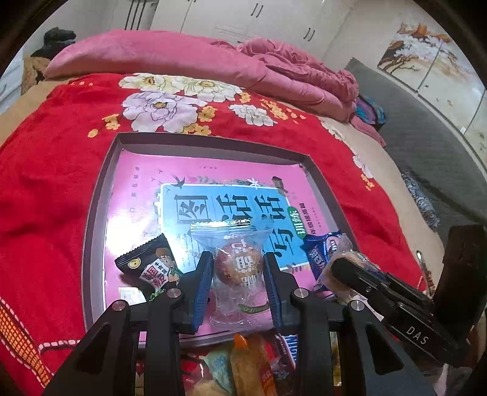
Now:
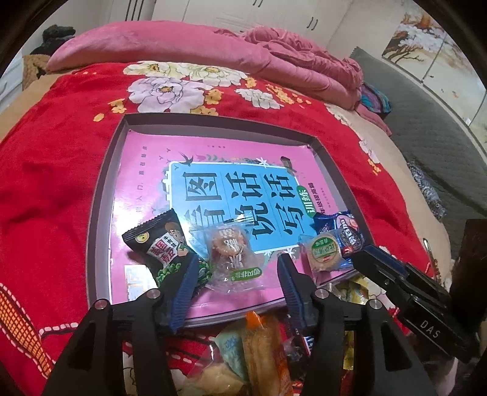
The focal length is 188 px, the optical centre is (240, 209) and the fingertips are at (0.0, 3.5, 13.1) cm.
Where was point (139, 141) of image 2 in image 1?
[132, 161]
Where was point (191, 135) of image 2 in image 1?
[183, 156]
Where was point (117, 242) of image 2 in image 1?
[110, 264]
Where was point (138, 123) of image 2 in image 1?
[131, 142]
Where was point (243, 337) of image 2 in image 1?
[231, 356]
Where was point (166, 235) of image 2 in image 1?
[156, 261]
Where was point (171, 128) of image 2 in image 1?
[164, 148]
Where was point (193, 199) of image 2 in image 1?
[183, 223]
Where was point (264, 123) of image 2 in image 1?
[256, 143]
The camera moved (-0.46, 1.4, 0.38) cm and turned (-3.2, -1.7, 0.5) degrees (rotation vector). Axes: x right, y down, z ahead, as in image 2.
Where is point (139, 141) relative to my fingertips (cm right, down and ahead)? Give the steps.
In image 1: (132, 161)
Lens distortion: too large to triangulate
Estimated depth ≈ 19.5 cm
Right of the camera ≈ -12.2 cm
Down from the camera ≈ -8.2 cm
Offset = (right, down, depth) - fingertips = (-12.2, -8.2, 19.5) - (0.0, 3.5, 13.1) = (-12.2, -11.7, 6.4) cm
If I closed now, would that point be between the fingertips? no
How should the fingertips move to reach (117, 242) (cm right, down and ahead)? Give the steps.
In image 1: (110, 264)
Lens distortion: too large to triangulate
Estimated depth ≈ 13.5 cm
Right of the camera ≈ -10.6 cm
Down from the camera ≈ 2.9 cm
Offset = (right, down, depth) - fingertips = (-10.6, 2.9, 13.5) - (0.0, 3.5, 13.1) = (-10.6, -0.6, 0.4) cm
If I closed now, would that point be between the fingertips? no
